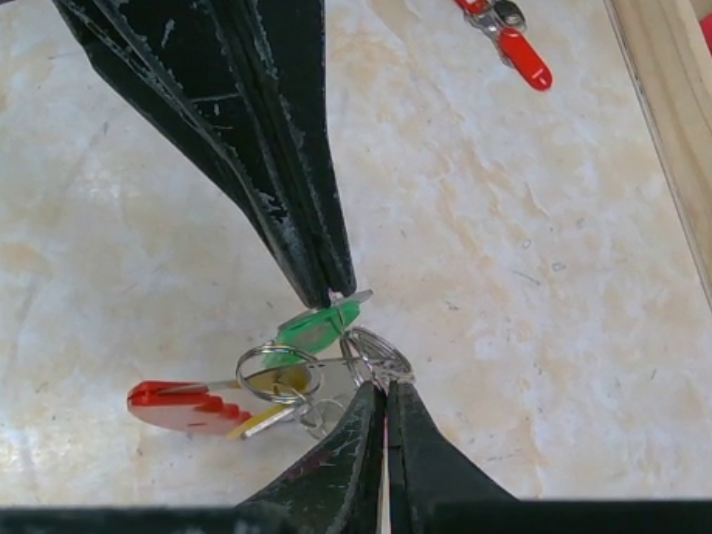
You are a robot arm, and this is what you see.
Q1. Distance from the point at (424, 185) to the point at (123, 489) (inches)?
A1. 8.6

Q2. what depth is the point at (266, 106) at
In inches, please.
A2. 4.3

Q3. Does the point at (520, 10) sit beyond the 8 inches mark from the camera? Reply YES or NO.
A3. YES

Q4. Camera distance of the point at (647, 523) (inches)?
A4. 1.2

